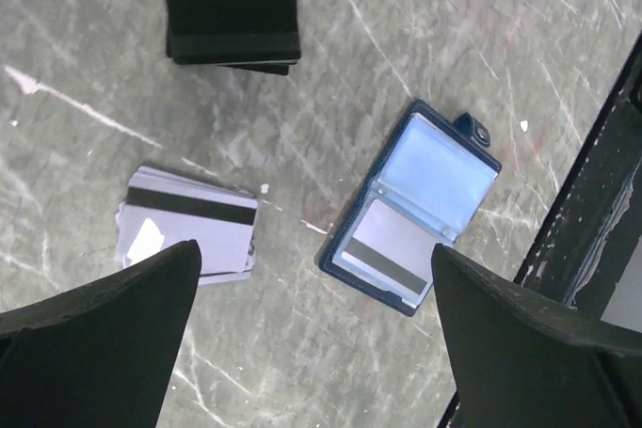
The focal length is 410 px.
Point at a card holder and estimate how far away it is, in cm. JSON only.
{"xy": [433, 173], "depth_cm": 33.6}
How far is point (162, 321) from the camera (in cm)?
11.7
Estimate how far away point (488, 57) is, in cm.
35.1
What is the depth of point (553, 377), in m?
0.07
